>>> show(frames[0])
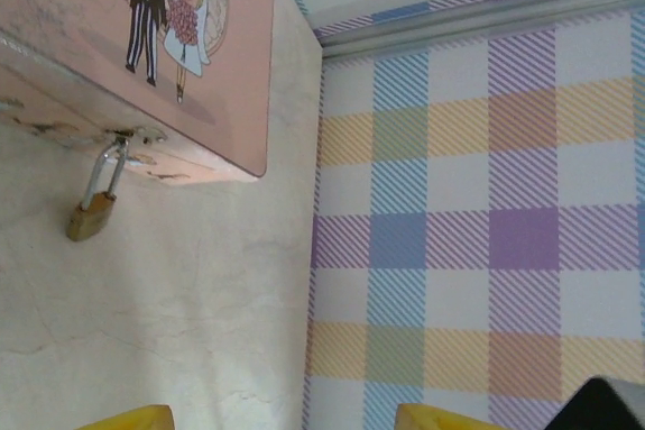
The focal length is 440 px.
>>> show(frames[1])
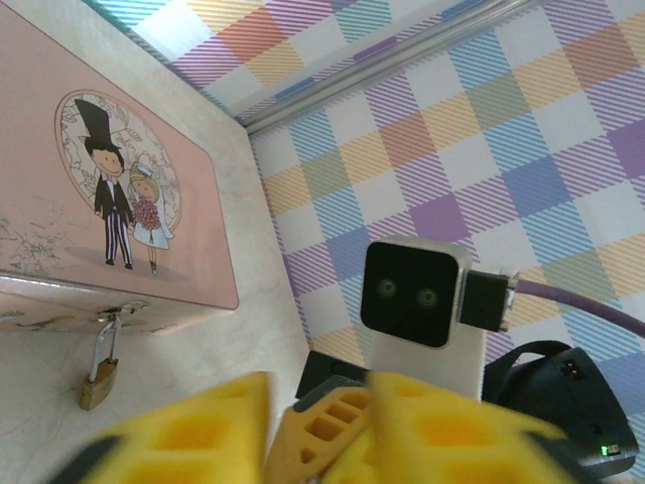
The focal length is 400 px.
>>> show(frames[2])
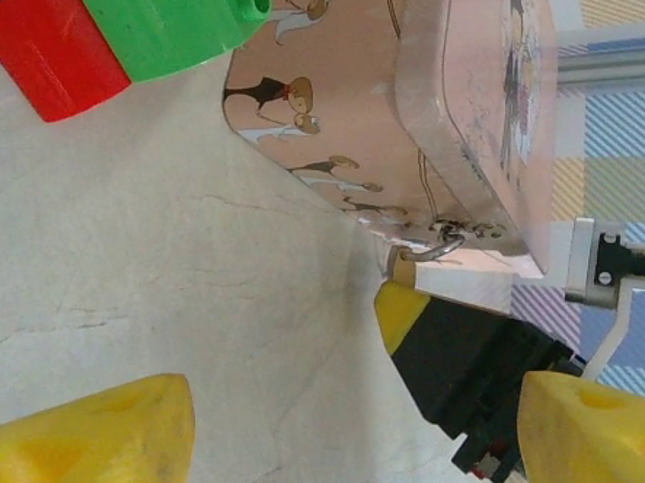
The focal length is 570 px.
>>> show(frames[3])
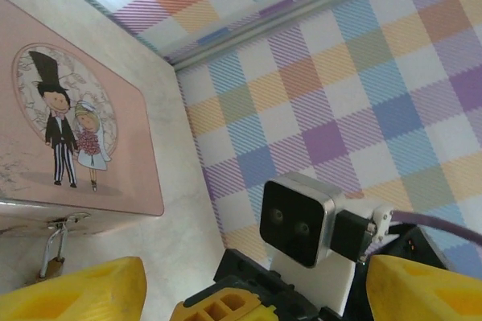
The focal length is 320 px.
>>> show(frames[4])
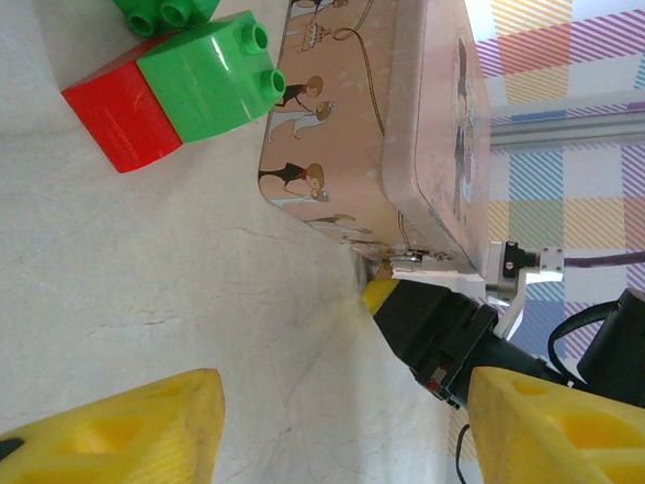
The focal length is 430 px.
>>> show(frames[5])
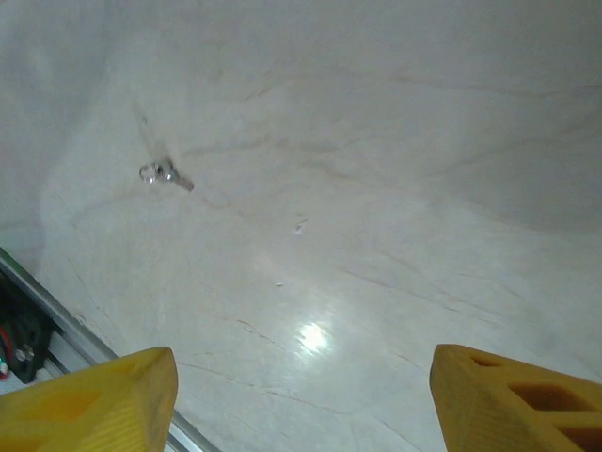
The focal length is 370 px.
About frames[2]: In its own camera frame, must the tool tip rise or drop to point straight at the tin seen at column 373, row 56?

Up

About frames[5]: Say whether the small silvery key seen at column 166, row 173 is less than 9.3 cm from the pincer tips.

No

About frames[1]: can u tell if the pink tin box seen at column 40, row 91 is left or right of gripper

Left

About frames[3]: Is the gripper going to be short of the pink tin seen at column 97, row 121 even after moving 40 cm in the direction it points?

No

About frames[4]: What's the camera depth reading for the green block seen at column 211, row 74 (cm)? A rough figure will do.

14 cm

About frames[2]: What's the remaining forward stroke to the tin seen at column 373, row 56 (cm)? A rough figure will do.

12 cm

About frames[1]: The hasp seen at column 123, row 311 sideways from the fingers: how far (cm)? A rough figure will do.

Left by 13 cm

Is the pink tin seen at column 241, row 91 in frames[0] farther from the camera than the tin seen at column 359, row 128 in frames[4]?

Yes

